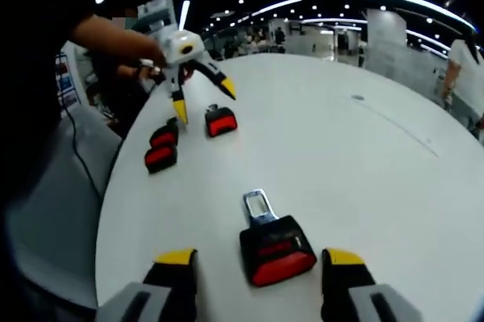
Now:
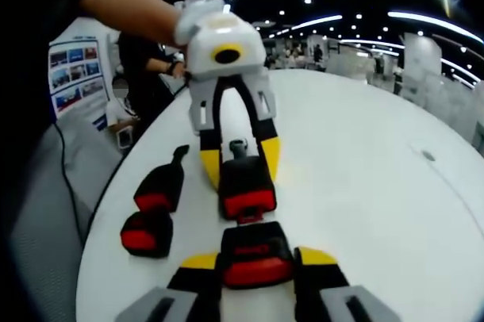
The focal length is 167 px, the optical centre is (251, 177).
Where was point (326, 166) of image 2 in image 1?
[272, 110]
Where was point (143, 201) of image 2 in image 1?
[158, 143]
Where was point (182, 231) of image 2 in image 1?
[186, 154]
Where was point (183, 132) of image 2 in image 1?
[169, 112]
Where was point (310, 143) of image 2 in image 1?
[262, 101]
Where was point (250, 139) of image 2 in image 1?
[221, 106]
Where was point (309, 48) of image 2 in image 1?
[271, 32]
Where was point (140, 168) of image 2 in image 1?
[143, 139]
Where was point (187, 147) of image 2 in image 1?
[177, 118]
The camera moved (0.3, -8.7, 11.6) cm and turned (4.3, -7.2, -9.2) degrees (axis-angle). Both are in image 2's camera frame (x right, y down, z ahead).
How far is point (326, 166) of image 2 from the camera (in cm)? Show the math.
In image 1: (272, 110)
Lens distortion: too large to triangulate
Depth by eye ≈ 20.5 cm
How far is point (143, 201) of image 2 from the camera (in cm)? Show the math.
In image 1: (158, 143)
Lens distortion: too large to triangulate
Depth by eye ≈ 15.2 cm
